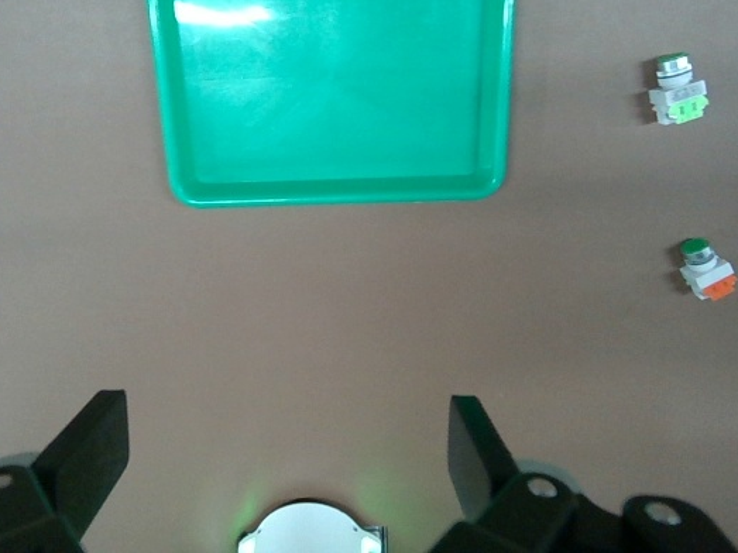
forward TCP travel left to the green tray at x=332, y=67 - 39 cm
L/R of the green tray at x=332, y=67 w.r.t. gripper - right
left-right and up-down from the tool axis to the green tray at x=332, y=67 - right by 2 cm, up by 18 cm
